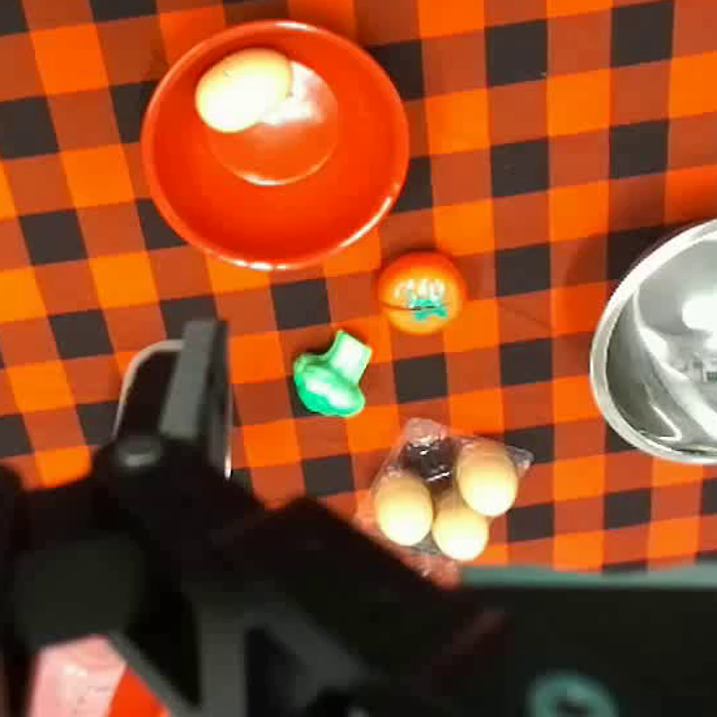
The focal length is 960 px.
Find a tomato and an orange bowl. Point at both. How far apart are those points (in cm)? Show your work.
Tomato: pixel (420, 291), depth ≈ 65.5 cm
Orange bowl: pixel (307, 210), depth ≈ 65.1 cm
Offset in the image plane ≈ 9.5 cm
Depth offset = 65.5 − 65.1 = 0.4 cm
Distance = √(offset in the image plane² + depth offset²) = √(9.5² + 0.4²) = 9.5 cm
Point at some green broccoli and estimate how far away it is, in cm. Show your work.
Location: (331, 376)
Edge pixels: (325, 415), (333, 337)
Size in pixels = √((333 − 325)² + (415 − 337)²) = 78 px
Physical size ≈ 5.7 cm
Depth = focal length × physical size / size in pixels = 960 × 5.7 / 78 = 70.2 cm
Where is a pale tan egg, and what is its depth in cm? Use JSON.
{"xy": [240, 89], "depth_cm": 58.0}
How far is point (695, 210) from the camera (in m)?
0.67
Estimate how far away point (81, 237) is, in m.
0.67
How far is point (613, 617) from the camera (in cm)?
9.2
